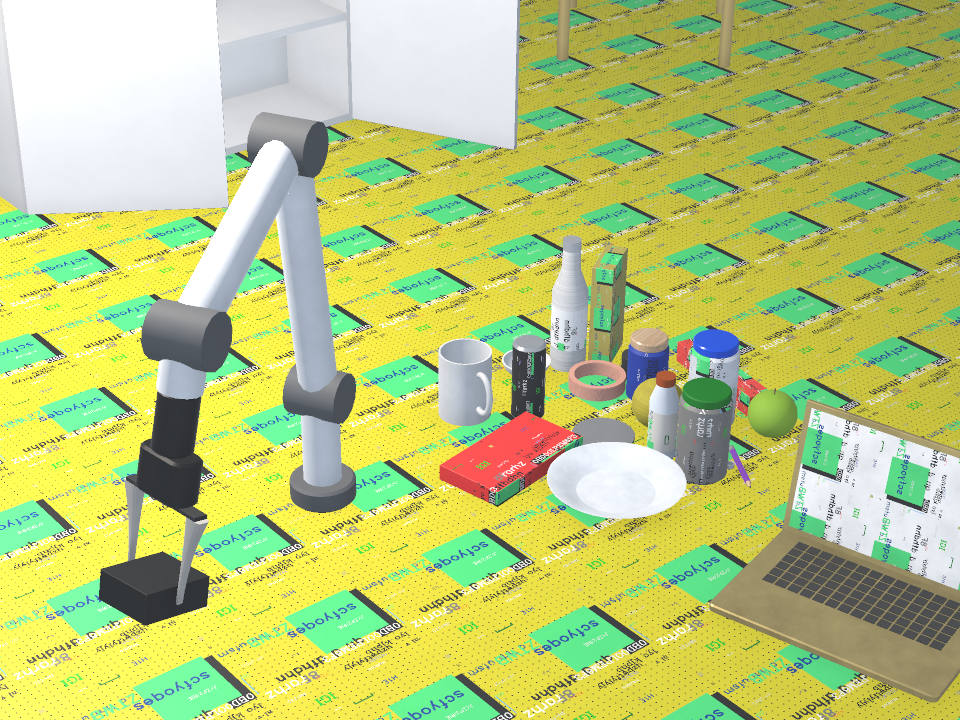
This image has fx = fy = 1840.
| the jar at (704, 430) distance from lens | 8.9 ft |
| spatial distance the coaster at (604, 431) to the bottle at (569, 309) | 0.8 ft |
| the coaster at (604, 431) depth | 9.5 ft |
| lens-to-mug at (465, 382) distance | 9.4 ft |
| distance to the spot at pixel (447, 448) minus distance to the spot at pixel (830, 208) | -2.6 ft |
